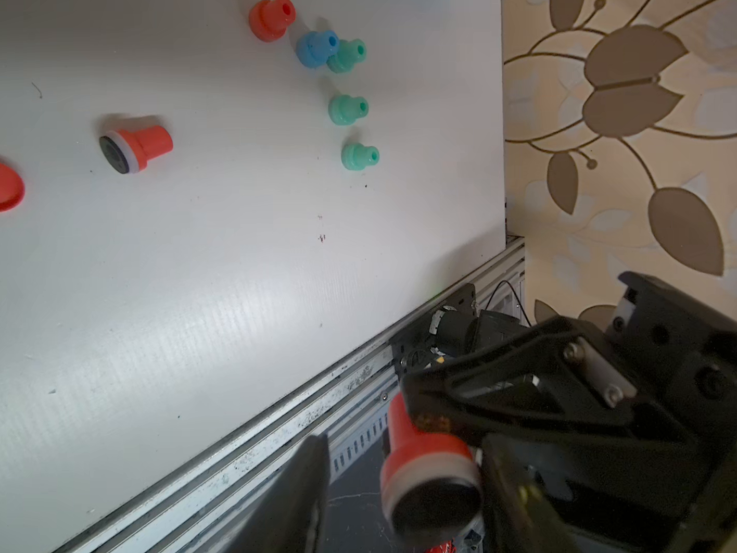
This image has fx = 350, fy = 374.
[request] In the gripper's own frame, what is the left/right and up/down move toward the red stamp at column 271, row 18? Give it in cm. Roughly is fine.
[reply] left by 10 cm / up by 12 cm
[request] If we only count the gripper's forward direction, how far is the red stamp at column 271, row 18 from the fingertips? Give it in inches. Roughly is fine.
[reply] 10 in
